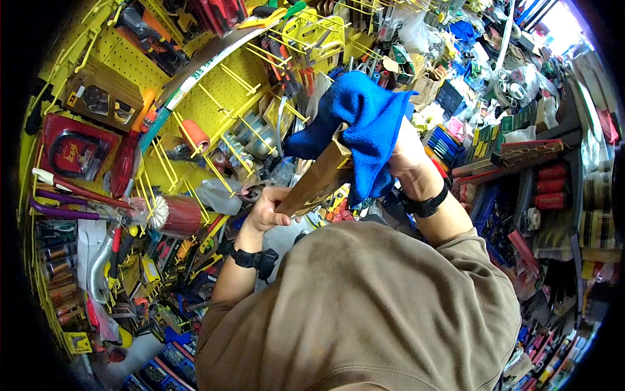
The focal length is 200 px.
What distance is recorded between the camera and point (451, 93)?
4.754 feet

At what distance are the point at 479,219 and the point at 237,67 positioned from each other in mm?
1203

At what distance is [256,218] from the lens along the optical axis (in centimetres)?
36.0

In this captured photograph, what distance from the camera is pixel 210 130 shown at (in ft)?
2.511

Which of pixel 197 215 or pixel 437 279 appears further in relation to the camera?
pixel 197 215

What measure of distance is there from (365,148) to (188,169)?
88.9cm

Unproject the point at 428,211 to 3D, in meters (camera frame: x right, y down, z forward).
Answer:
(0.173, 0.031, 0.298)

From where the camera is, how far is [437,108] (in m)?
1.599

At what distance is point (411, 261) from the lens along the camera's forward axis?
260 mm

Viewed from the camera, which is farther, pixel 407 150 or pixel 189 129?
pixel 189 129

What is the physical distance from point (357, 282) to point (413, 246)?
4.35 inches

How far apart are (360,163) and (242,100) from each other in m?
0.784

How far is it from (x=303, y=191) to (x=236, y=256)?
230 mm

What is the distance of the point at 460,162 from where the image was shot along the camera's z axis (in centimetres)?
122.7

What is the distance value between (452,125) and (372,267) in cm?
180.7

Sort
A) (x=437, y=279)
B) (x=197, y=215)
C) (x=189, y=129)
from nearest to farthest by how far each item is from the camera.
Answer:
(x=437, y=279), (x=189, y=129), (x=197, y=215)

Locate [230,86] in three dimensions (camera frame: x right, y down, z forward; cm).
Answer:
(-37.2, -42.3, 65.9)

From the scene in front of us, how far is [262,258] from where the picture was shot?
0.396m

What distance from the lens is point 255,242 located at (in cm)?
39.5

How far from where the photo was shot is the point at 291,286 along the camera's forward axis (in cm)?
28.1

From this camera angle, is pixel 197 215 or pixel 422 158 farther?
pixel 197 215

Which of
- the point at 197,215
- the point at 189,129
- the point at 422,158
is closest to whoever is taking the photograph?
the point at 422,158

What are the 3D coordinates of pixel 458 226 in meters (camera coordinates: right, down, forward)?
(0.254, 0.063, 0.311)
